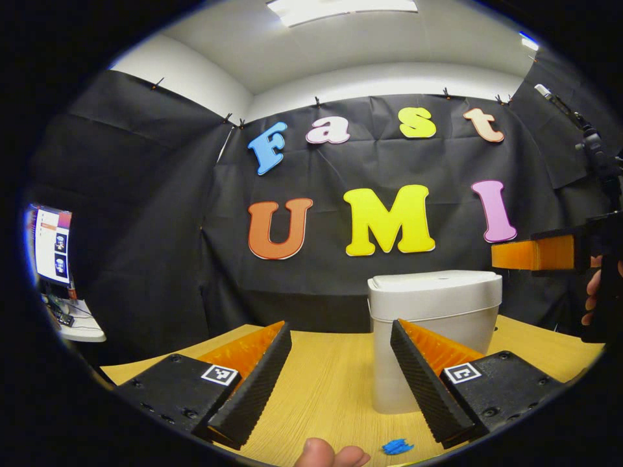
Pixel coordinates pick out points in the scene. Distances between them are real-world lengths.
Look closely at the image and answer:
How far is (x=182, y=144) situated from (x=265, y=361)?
1.091 m

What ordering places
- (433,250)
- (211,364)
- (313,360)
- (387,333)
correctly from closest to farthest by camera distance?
(211,364)
(387,333)
(313,360)
(433,250)

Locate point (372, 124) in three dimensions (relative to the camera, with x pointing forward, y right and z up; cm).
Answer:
(82.8, 26.8, 59.5)

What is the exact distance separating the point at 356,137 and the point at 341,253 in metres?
0.599

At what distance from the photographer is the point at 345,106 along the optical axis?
2.966 feet

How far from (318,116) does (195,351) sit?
124.2cm

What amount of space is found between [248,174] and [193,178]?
28.5 centimetres

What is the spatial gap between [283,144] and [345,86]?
2.136ft

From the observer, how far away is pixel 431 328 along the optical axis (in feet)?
0.592

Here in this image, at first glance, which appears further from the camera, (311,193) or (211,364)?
(311,193)

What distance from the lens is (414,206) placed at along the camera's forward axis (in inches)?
27.48

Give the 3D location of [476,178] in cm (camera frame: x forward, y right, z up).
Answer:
(62.1, 65.9, 26.7)

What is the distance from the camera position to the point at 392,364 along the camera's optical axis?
0.194m

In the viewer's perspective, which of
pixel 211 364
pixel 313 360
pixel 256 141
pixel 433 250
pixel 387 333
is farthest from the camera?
pixel 256 141

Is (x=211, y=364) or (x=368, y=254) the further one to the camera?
(x=368, y=254)

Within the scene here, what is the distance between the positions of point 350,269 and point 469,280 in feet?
1.795

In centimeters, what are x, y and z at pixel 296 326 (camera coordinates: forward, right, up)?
(73.9, -7.2, -41.1)

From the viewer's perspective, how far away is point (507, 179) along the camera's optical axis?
0.553 meters

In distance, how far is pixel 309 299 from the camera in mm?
742

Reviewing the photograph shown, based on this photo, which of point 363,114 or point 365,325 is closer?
point 365,325

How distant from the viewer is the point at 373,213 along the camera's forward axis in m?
0.741

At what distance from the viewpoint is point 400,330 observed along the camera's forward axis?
0.121 metres

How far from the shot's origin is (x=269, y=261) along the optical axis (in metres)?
0.822
